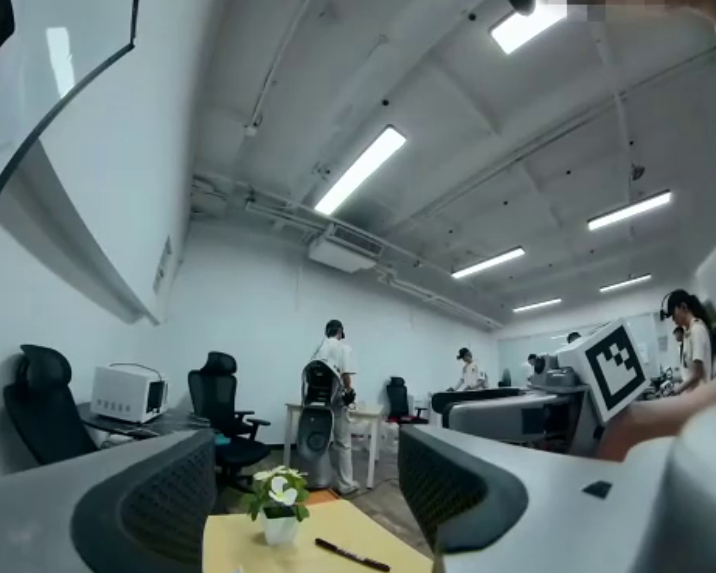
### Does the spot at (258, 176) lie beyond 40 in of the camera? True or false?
true

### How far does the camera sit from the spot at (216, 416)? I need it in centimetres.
148.1 cm

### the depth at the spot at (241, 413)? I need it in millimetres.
1926 mm

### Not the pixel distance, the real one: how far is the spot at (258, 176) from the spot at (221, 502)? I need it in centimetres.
325.3 cm

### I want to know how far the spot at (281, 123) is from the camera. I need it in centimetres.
199.0 cm

